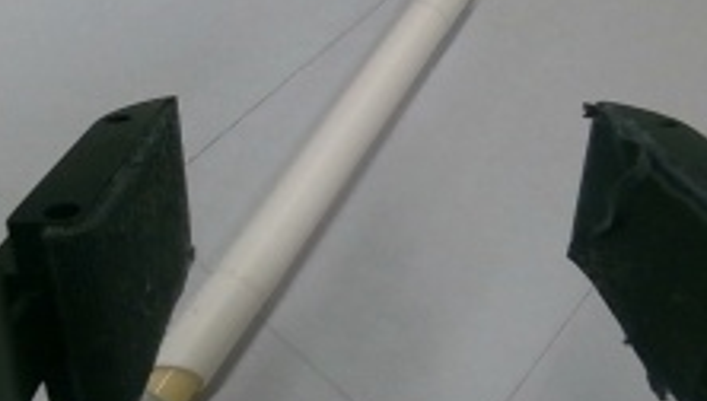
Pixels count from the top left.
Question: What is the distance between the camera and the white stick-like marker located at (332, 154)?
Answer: Roughly 0.165m from the viewpoint.

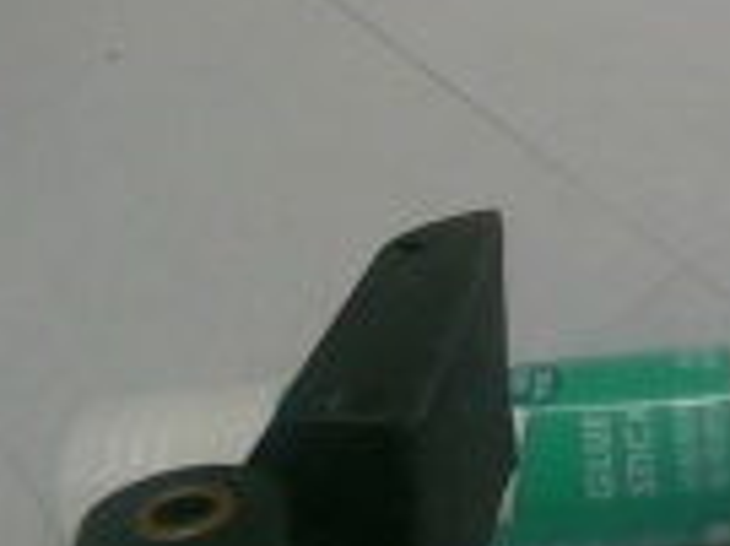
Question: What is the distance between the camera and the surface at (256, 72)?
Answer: Roughly 0.231m from the viewpoint.

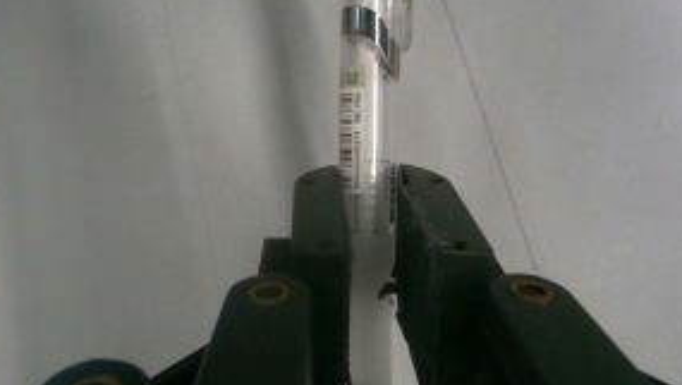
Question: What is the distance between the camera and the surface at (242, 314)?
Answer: Roughly 0.066m from the viewpoint.

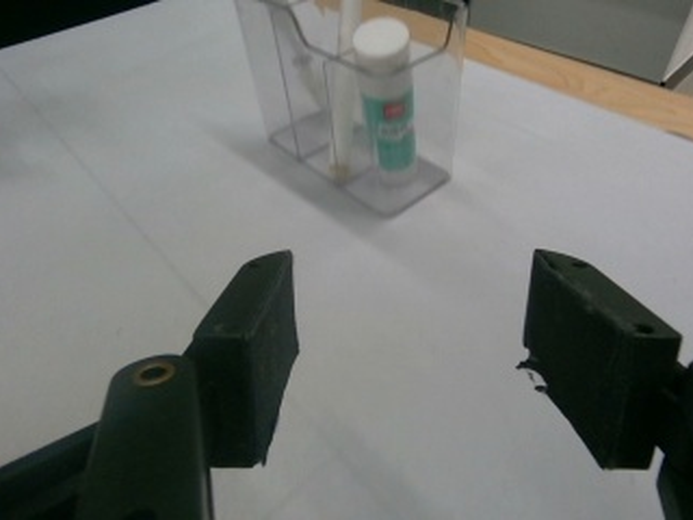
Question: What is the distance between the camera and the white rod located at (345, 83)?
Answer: Roughly 0.226m from the viewpoint.

